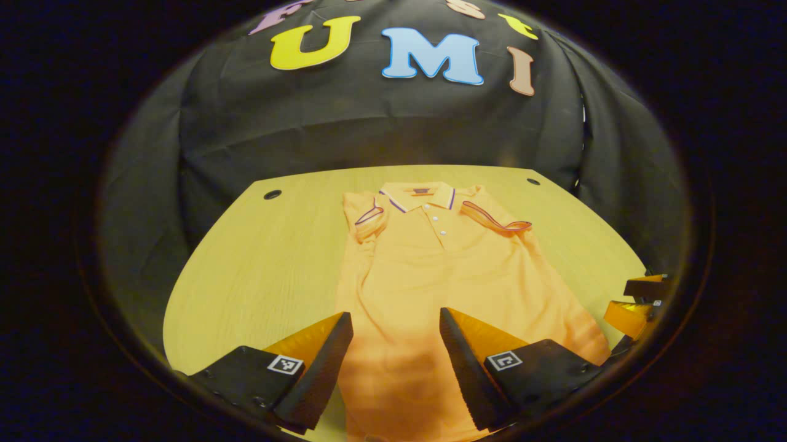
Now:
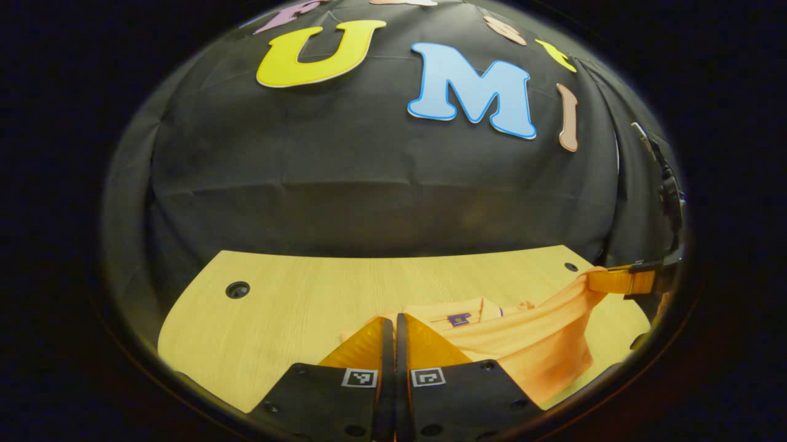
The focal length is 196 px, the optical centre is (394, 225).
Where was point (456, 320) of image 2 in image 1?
[419, 191]
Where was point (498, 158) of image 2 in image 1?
[452, 98]
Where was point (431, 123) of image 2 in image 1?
[400, 80]
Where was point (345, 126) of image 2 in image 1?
[340, 87]
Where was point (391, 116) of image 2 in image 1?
[371, 79]
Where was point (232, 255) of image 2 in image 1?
[264, 181]
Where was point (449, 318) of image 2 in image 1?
[414, 190]
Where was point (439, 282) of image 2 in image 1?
[411, 176]
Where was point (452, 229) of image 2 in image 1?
[423, 148]
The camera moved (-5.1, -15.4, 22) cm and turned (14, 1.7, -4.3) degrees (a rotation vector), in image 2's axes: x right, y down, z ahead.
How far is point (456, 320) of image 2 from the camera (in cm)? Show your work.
In image 1: (419, 191)
Lens distortion: too large to triangulate
Estimated depth ≈ 27.2 cm
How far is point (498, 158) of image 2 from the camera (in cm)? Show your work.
In image 1: (452, 98)
Lens distortion: too large to triangulate
Estimated depth ≈ 44.5 cm
